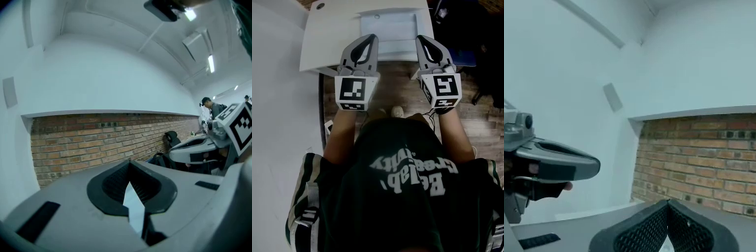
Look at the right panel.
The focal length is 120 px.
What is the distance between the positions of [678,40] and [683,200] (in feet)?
4.076

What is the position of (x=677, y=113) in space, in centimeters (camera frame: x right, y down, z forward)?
(28.8, -8.1, 72.4)

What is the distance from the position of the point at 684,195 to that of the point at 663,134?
0.454 metres

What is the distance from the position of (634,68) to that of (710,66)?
0.703 metres

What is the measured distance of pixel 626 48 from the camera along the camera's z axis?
1.126 meters

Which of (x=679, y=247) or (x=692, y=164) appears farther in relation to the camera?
(x=692, y=164)

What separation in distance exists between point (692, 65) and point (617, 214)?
3.446 ft

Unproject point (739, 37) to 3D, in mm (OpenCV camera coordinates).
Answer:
(637, -614, 504)

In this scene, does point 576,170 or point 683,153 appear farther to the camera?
point 683,153

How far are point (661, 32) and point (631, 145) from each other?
1202 millimetres

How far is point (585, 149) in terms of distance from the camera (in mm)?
893

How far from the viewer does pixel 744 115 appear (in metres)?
0.498

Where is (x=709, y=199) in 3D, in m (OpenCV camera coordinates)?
(0.414, 0.406, 0.505)

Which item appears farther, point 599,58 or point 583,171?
point 599,58

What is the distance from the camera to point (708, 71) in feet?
2.000

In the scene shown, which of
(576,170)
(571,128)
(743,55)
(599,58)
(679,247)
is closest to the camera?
(679,247)

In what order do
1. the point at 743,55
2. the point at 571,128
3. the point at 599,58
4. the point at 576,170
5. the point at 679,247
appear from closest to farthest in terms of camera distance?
the point at 679,247 < the point at 576,170 < the point at 743,55 < the point at 571,128 < the point at 599,58

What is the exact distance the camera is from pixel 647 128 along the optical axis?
1.033 metres

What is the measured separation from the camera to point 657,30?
3.994ft

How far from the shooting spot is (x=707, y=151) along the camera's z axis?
606mm

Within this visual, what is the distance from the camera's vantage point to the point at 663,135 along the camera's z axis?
0.889m

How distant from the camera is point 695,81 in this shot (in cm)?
65.2

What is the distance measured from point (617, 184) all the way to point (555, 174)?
0.887 metres
